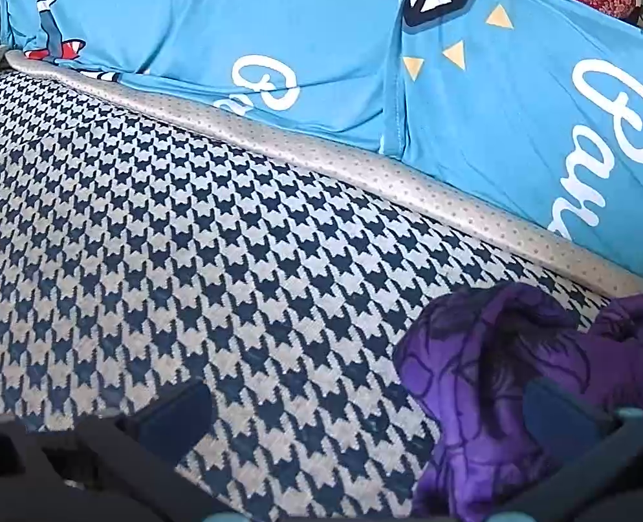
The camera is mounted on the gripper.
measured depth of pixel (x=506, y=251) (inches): 13.0
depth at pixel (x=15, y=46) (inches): 23.8
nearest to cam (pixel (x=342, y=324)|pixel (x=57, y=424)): pixel (x=57, y=424)
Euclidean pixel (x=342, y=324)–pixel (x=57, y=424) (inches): 6.8
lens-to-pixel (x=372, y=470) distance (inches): 8.5
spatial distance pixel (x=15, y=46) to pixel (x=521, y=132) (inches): 29.4
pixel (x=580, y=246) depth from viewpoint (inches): 12.8
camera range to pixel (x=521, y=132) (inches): 12.8
